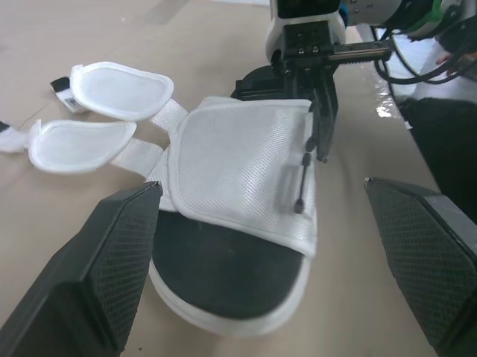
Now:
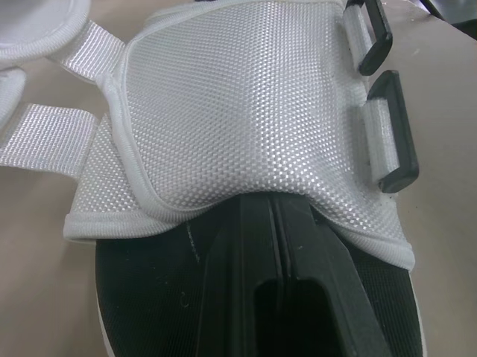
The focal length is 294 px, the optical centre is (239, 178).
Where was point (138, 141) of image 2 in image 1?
moved
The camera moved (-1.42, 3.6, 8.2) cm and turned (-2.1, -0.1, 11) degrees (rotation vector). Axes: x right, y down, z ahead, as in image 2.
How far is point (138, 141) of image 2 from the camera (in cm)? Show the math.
In image 1: it moved, so can't triangulate
Depth ≈ 9.6 cm
